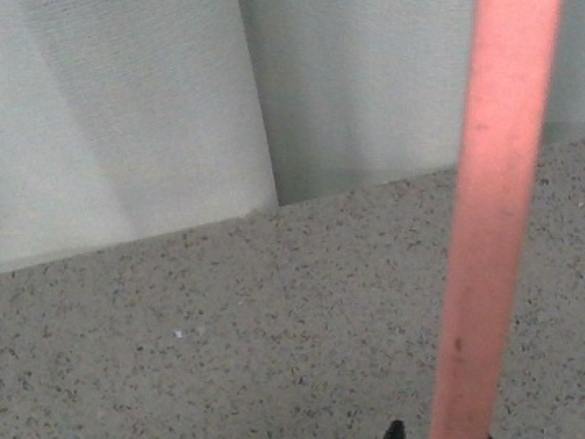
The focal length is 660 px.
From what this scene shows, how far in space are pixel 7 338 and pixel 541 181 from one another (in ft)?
0.862

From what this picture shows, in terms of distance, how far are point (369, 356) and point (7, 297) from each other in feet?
0.550

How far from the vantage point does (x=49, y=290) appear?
310 millimetres

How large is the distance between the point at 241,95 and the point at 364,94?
0.205 feet

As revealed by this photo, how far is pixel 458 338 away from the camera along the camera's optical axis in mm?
62

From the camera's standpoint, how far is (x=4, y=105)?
0.876 ft

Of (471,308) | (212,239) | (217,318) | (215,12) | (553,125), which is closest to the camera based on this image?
(471,308)

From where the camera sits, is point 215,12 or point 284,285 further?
point 284,285

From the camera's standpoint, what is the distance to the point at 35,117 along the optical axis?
0.886 ft

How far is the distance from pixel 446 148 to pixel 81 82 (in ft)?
0.580

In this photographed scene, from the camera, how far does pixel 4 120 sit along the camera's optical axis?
0.897 feet

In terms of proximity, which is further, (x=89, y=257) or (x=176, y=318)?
(x=89, y=257)

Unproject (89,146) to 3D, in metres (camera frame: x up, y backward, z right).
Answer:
(0.029, -0.279, -0.081)

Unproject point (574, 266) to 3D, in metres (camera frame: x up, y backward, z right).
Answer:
(-0.021, -0.289, 0.130)

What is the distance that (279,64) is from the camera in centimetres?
30.8

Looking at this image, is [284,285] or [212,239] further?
[212,239]

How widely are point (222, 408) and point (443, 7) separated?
188 mm

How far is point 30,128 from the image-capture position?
10.85 inches

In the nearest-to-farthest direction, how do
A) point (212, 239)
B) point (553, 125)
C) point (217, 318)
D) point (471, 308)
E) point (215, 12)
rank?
point (471, 308) < point (215, 12) < point (217, 318) < point (212, 239) < point (553, 125)

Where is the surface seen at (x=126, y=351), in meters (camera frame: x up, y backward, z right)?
(-0.057, -0.284, -0.070)

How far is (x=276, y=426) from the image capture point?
0.254m

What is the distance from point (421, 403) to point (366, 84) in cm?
15.0

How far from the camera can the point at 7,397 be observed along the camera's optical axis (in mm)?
276
